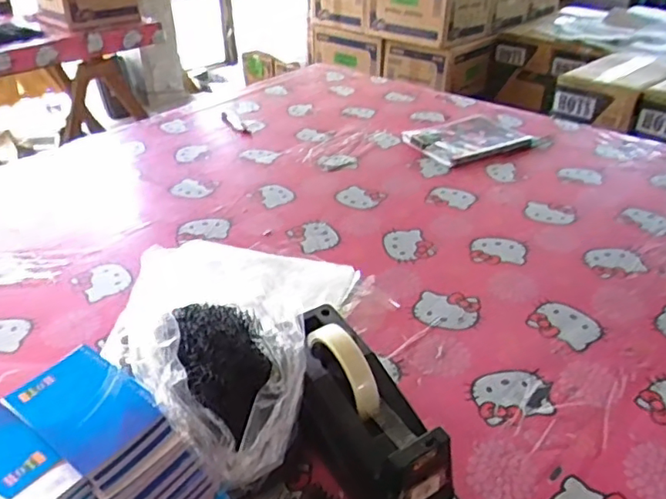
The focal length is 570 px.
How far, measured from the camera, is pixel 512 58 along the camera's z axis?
238.0cm

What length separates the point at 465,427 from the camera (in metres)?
0.566

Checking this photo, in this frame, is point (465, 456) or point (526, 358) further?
point (526, 358)

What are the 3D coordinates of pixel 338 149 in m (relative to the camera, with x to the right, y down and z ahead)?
(0.010, -0.197, 1.120)

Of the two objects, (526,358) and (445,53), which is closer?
(526,358)

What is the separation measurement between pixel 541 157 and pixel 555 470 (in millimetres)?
721

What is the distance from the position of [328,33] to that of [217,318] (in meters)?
2.323

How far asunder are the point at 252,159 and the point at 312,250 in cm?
32.4

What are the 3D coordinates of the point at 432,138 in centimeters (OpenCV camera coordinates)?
(20.0, -22.5, 114.3)

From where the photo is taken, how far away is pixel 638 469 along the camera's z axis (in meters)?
0.527

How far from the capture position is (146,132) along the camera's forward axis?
3.924 ft

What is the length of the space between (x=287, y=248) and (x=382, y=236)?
0.485 feet

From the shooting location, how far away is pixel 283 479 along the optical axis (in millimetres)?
517

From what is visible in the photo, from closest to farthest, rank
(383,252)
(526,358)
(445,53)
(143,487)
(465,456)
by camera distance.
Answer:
1. (143,487)
2. (465,456)
3. (526,358)
4. (383,252)
5. (445,53)

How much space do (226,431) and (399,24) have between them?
7.264ft

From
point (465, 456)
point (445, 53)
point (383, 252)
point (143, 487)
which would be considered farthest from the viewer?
point (445, 53)

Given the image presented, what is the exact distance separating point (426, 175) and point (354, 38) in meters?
1.706

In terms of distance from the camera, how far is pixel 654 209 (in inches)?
36.57

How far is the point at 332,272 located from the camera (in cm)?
75.5

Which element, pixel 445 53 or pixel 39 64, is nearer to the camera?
pixel 39 64

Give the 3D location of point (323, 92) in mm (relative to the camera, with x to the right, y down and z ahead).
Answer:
(-25, -402, 1443)

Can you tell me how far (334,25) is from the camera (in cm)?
257.0

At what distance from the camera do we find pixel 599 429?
0.561m
